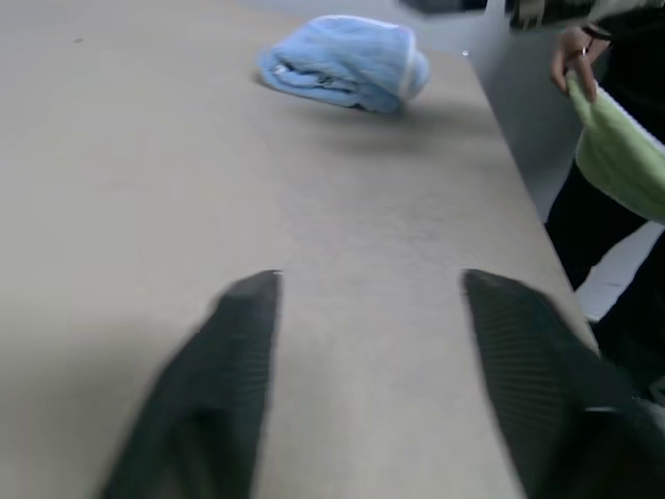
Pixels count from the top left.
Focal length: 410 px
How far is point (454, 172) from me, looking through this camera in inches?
13.9 inches
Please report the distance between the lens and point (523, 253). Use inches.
11.1 inches
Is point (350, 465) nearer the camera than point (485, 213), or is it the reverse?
point (350, 465)
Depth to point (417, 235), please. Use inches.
10.7 inches
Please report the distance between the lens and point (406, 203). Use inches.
11.7 inches
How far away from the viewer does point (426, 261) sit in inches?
9.9 inches
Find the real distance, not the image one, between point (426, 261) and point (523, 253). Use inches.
3.2 inches
